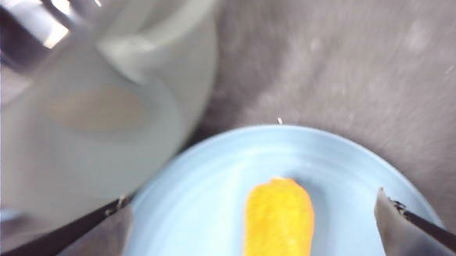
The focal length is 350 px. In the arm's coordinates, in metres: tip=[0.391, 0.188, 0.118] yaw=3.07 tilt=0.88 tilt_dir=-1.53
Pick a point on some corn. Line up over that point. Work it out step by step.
Corn: pixel (278, 242)
Going straight down, the gripper lands at: (271, 245)
Gap right in the image ~ 0.004 m
Gap up in the image ~ 0.001 m
Image right, in the arm's axes = (cos(yaw), sin(yaw)) = (cos(3.07), sin(3.07)) = (-0.997, 0.072)
Image up, in the arm's axes = (-sin(yaw), cos(yaw)) = (-0.072, -0.997)
Move = gap right * image right + gap up * image up = 0.004 * (-0.997, 0.072) + 0.001 * (-0.072, -0.997) = (-0.004, -0.001) m
New position = tip + move = (0.391, 0.188) + (-0.004, -0.001) = (0.387, 0.187) m
Length of the move = sqrt((-0.004)**2 + (-0.001)**2) = 0.004 m
Lined up already (within 0.02 m)? 0.004 < 0.02, so yes
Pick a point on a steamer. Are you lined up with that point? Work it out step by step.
Steamer: pixel (118, 108)
Going straight down, the gripper lands at: (271, 245)
Gap right in the image ~ -0.070 m
Gap up in the image ~ 0.055 m
Image right, in the arm's axes = (cos(yaw), sin(yaw)) = (cos(3.07), sin(3.07)) = (-0.997, 0.072)
Image up, in the arm's axes = (-sin(yaw), cos(yaw)) = (-0.072, -0.997)
Move = gap right * image right + gap up * image up = -0.070 * (-0.997, 0.072) + 0.055 * (-0.072, -0.997) = (0.066, -0.060) m
New position = tip + move = (0.391, 0.188) + (0.066, -0.060) = (0.457, 0.128) m
Length of the move = sqrt(0.066**2 + (-0.060)**2) = 0.089 m
Lined up (within 0.02 m)? 0.089 >= 0.02, so no
